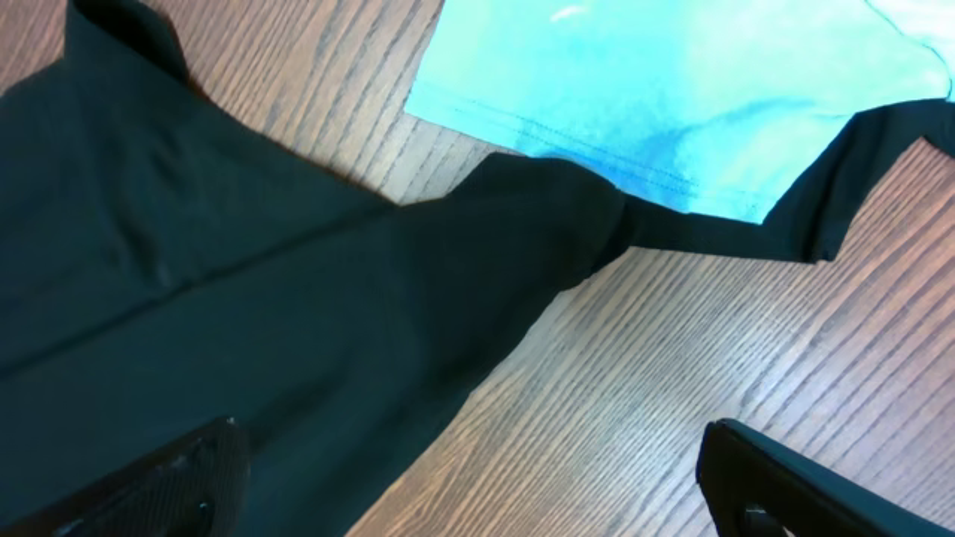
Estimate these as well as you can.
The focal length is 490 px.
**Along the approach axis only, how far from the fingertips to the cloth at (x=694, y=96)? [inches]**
6.3 in

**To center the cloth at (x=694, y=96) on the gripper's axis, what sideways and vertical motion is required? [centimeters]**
9.9 cm right, 5.1 cm up

